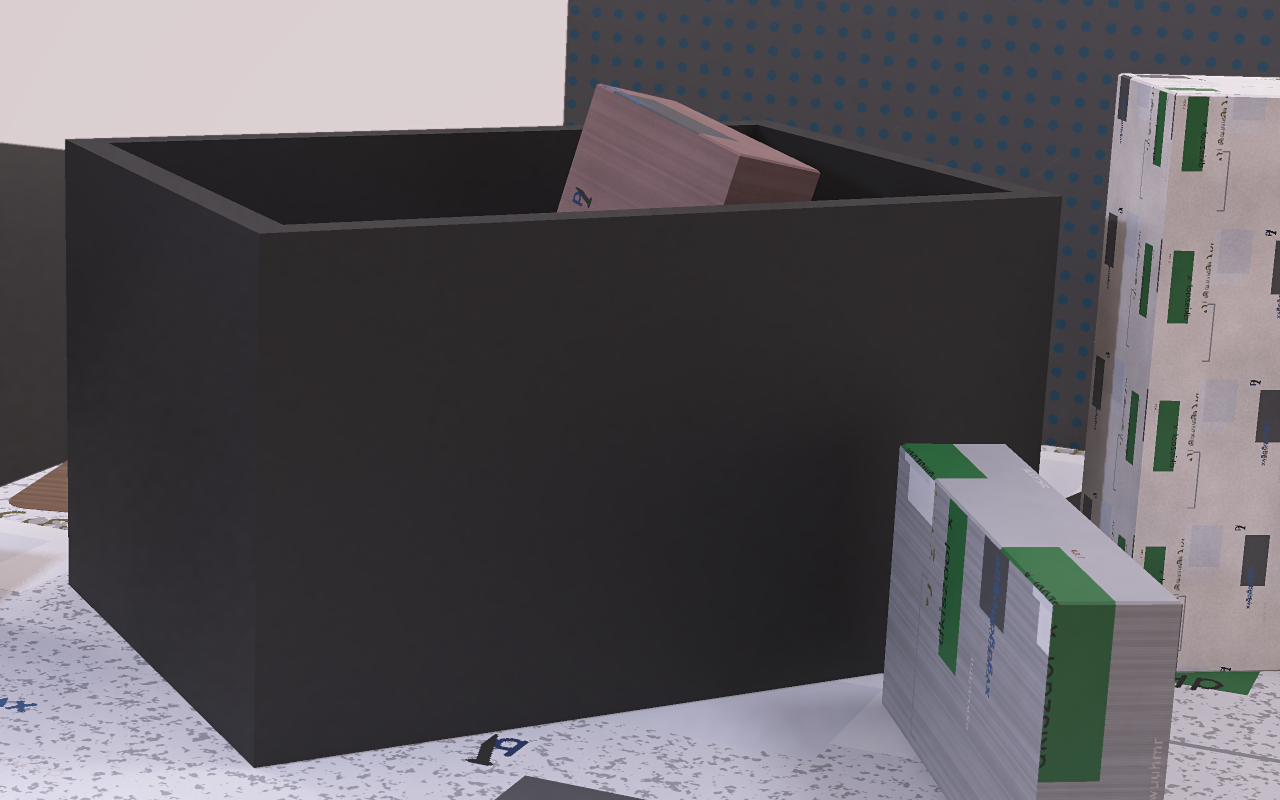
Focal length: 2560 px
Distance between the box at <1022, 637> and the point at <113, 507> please Roughly 352 mm.
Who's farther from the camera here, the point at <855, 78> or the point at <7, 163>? The point at <7, 163>.
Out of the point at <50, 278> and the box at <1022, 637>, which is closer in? The box at <1022, 637>.
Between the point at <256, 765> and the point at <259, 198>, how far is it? Roughly 248 mm.
